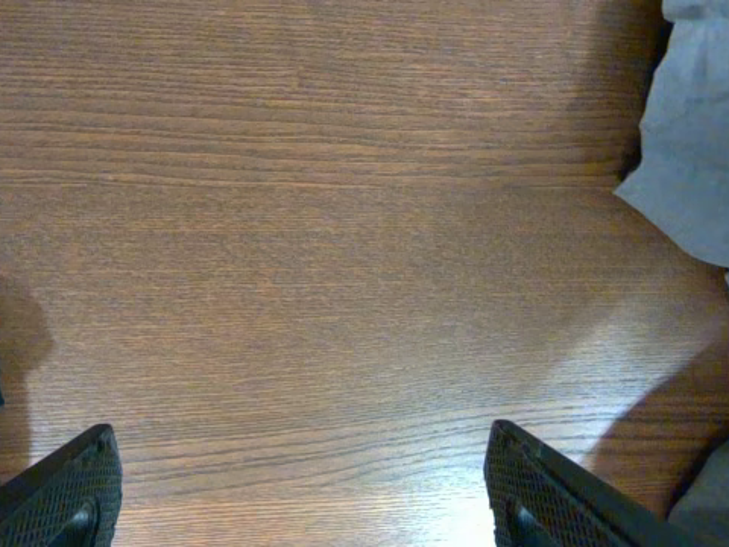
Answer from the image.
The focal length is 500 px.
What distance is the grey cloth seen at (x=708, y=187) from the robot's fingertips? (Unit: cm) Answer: 30.9cm
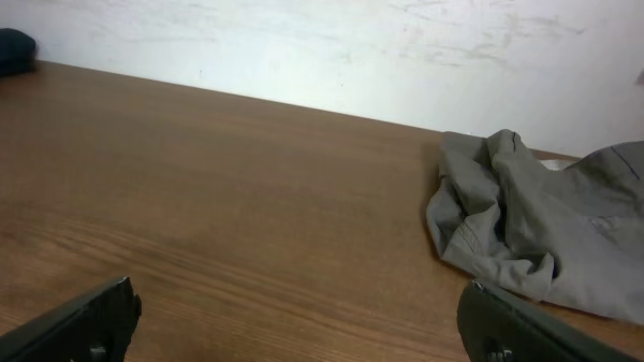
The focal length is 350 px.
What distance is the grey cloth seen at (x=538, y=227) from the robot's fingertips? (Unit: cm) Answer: 30.1cm
